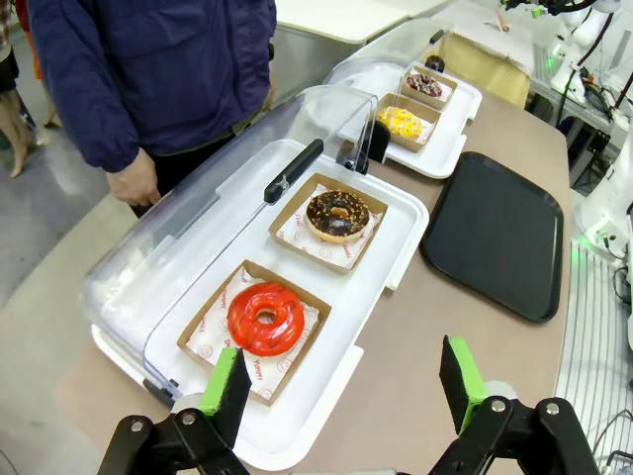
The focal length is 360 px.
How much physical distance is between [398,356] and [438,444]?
125mm

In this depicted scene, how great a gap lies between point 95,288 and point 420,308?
436 mm

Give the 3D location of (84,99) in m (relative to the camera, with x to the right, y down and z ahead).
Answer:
(-0.318, -0.196, 0.391)

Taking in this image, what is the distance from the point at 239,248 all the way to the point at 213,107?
265 mm

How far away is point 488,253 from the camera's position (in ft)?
1.803

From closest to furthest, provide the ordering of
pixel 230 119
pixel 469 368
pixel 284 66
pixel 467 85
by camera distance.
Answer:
pixel 469 368 → pixel 230 119 → pixel 467 85 → pixel 284 66

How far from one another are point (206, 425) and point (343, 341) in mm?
354

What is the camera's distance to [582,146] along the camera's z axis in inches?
57.82

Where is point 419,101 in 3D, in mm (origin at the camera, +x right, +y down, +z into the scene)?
(250, -342, 798)

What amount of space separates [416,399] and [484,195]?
41.8 cm

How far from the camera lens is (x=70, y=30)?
0.336 m

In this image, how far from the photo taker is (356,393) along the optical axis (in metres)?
0.399

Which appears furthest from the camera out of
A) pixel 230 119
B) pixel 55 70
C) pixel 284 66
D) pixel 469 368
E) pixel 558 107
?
pixel 284 66

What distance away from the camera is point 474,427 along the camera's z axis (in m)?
0.079

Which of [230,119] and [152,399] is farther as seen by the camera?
[230,119]

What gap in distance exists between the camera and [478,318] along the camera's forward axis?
1.560 feet

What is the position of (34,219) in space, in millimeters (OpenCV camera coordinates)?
(-1502, -126, 1485)

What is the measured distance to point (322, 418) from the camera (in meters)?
0.354

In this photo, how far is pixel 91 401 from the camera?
35.1 cm

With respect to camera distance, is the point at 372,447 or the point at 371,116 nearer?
the point at 372,447

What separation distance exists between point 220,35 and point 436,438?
2.186 feet

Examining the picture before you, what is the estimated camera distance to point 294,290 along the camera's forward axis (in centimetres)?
44.5

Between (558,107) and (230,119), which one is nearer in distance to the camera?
(230,119)
